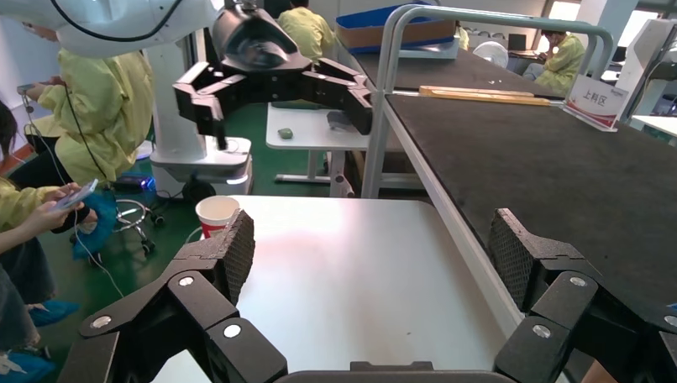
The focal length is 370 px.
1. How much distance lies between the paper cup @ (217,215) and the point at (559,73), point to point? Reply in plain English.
The distance is about 4.34 m.
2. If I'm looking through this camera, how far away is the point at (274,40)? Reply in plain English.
0.35 m.
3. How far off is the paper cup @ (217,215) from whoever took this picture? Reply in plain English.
It's roughly 0.71 m from the lens.
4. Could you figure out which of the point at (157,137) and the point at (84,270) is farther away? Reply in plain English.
The point at (157,137), it's more distant.
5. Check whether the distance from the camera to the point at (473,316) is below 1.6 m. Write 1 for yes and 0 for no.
1
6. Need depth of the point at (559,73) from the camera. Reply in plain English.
Roughly 3.90 m from the viewpoint.
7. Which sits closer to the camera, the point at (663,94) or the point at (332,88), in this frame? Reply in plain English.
The point at (332,88) is closer to the camera.
